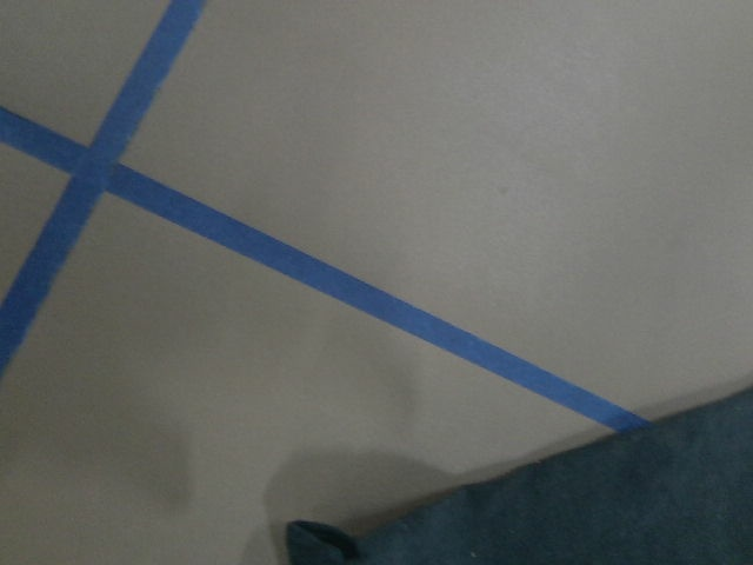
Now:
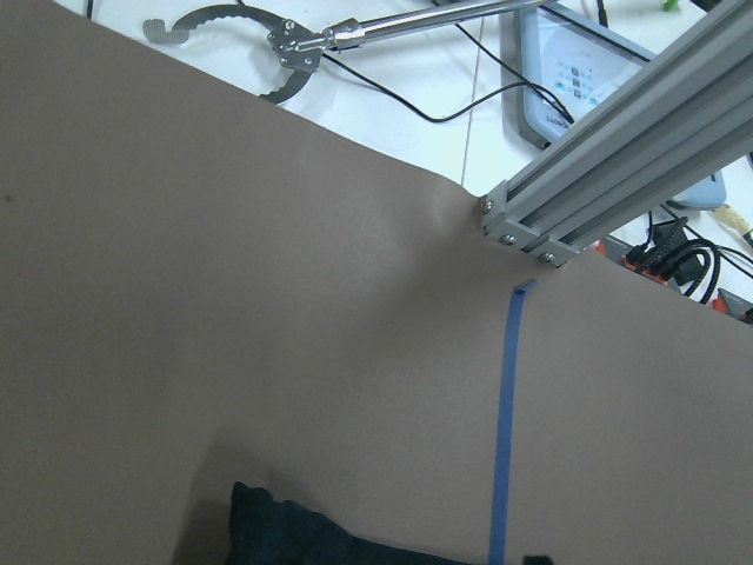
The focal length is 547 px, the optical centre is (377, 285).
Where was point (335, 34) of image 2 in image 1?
out of view
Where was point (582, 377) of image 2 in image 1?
out of view
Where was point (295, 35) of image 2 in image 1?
out of view
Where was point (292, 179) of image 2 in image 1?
out of view
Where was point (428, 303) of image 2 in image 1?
out of view
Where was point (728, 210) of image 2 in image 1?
out of view
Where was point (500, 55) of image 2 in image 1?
out of view
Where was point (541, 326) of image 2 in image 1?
out of view
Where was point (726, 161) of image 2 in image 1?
out of view
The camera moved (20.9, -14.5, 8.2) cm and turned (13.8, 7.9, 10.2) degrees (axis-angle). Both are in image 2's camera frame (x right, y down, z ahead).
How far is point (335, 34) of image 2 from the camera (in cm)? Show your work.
Same point in image 1: out of view, so can't triangulate
Depth ~ 48.1 cm
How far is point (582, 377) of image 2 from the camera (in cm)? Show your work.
Same point in image 1: out of view, so can't triangulate
Depth ~ 35.6 cm
